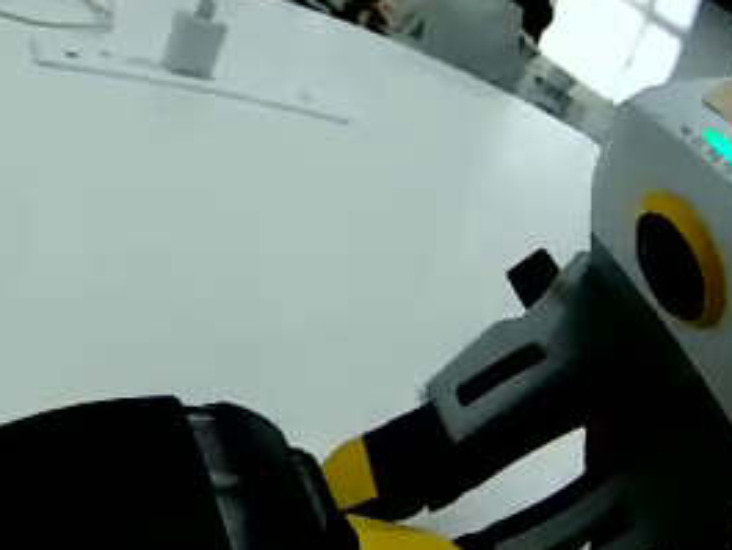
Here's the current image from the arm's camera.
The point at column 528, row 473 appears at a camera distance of 11 inches.
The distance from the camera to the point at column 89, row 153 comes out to 12 inches.
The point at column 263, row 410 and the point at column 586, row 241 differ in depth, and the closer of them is the point at column 263, row 410.
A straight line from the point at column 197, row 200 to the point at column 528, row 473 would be 9 inches long.
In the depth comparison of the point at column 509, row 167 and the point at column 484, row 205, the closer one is the point at column 484, row 205.
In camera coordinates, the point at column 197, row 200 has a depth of 12 inches.
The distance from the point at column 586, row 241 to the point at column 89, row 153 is 22 inches.
